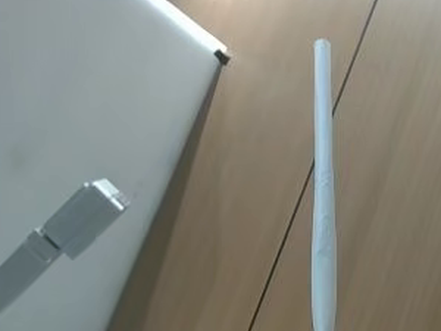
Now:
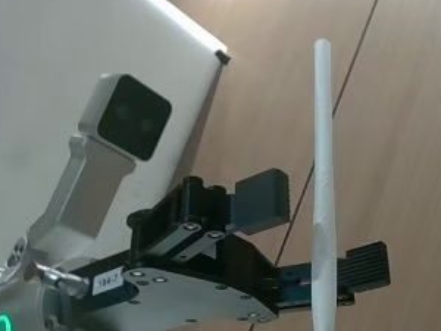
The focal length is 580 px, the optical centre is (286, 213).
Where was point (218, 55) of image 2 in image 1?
[217, 55]
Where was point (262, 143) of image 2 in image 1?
[261, 142]
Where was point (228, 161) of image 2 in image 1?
[229, 157]
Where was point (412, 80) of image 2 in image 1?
[411, 79]
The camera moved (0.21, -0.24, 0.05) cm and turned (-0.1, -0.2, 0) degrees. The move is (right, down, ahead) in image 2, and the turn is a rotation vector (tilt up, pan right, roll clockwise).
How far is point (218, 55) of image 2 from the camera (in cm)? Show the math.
Same point in image 1: (217, 55)
Lens distortion: small
Without the rotation = (217, 55) rotated by (0.1, 0.2, 0) degrees = (219, 54)
Parallax in x = 219 - 218 = 1 px, too small to triangulate
Depth by eye: about 100.5 cm
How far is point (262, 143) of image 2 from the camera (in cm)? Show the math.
Same point in image 1: (261, 142)
Lens distortion: small
Without the rotation = (261, 142) rotated by (0.1, 0.2, 0) degrees = (263, 141)
Parallax in y = 141 - 143 = -2 px, too small to triangulate
Depth by eye: about 86.3 cm
